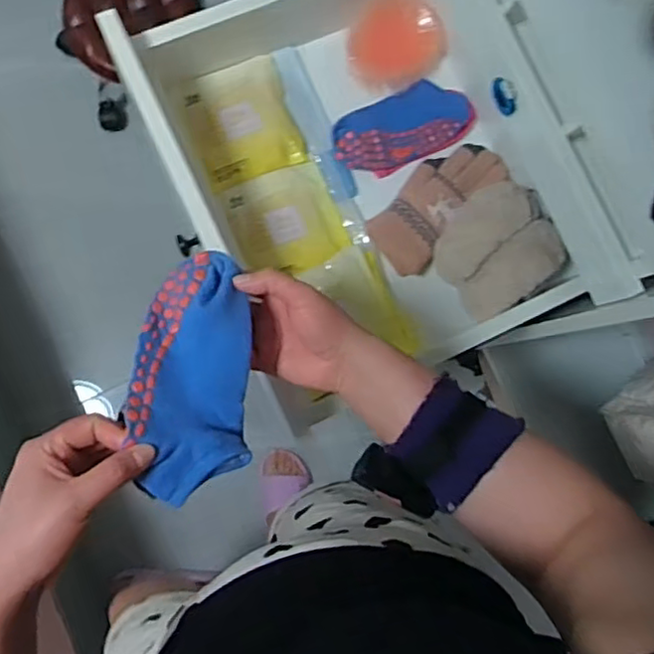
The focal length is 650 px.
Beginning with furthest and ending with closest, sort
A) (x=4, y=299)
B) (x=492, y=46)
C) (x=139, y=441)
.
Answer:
(x=4, y=299) → (x=492, y=46) → (x=139, y=441)

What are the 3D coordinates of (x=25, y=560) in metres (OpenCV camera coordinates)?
(-0.179, 0.138, 0.385)

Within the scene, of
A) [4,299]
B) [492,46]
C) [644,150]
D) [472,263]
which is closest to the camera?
[644,150]

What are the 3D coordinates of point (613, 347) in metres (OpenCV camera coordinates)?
(0.438, 0.031, 0.990)

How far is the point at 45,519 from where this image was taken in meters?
0.39

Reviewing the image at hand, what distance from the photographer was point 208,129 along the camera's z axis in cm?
79.9

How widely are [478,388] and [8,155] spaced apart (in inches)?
48.50

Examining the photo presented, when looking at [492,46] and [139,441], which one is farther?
[492,46]

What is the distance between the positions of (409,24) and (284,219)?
0.980 feet

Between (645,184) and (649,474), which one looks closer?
(645,184)

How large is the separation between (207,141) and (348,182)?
182 mm

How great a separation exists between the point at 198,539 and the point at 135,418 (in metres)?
1.11

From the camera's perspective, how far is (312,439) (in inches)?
56.02

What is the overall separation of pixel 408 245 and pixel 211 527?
36.44 inches

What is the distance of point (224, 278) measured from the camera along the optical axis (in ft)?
1.62

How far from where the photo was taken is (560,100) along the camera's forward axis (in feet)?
2.09

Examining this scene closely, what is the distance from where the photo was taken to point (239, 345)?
486 millimetres

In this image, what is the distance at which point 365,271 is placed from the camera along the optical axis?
30.46 inches

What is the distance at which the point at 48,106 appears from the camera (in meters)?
1.55

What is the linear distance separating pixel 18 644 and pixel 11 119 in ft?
4.75

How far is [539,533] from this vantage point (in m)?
0.45

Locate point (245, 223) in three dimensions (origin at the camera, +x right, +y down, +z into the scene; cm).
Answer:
(-9.9, -12.5, 78.1)

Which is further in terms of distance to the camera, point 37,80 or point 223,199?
point 37,80
